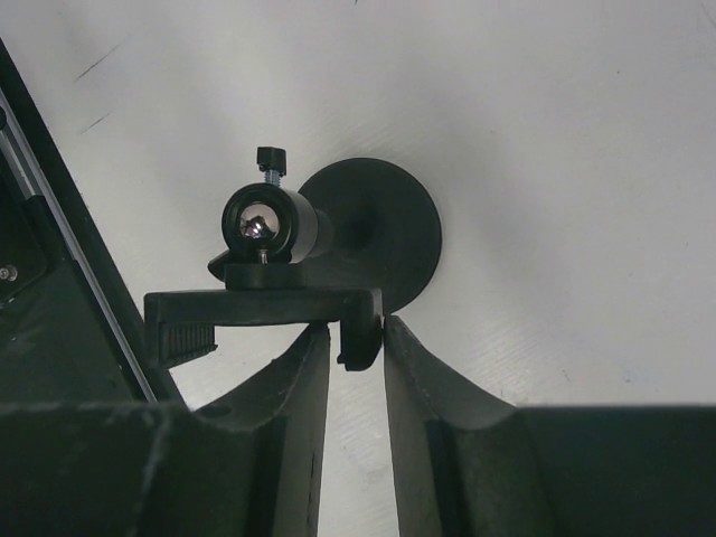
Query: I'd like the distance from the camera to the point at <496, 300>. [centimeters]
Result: 29.5 centimeters
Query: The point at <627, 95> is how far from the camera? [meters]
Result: 0.273 meters
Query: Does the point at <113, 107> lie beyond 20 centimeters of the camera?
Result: yes
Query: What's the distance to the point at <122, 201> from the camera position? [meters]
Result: 0.353 meters
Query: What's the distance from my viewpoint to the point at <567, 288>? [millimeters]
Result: 285 millimeters
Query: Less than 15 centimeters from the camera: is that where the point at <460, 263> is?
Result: no
